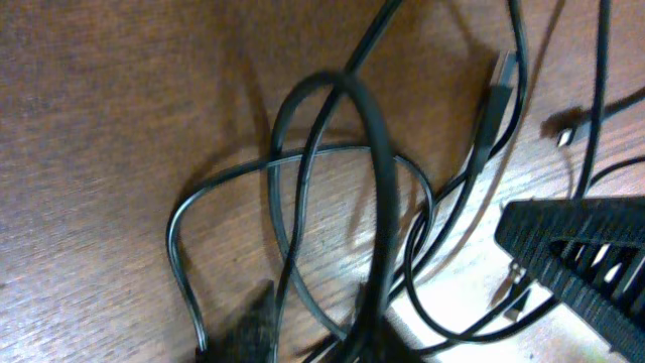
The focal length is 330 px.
Q: From the viewpoint of this shot, is the point at <40, 129> under 0.2 m away?
A: Yes
Q: The point at <429, 231> is how far from the point at <116, 101>? A rough figure will do.
A: Approx. 0.13 m
Q: Which has more distance from the camera: the point at <116, 101> or the point at <429, 231>?
A: The point at <429, 231>
Q: Please estimate how far the point at <325, 338> lies from the point at <40, 129>. A rough figure will do.
A: Approx. 0.13 m
Q: I want to know how far the point at <179, 69> is from the camera. A rough figure will do.
A: Approx. 0.09 m
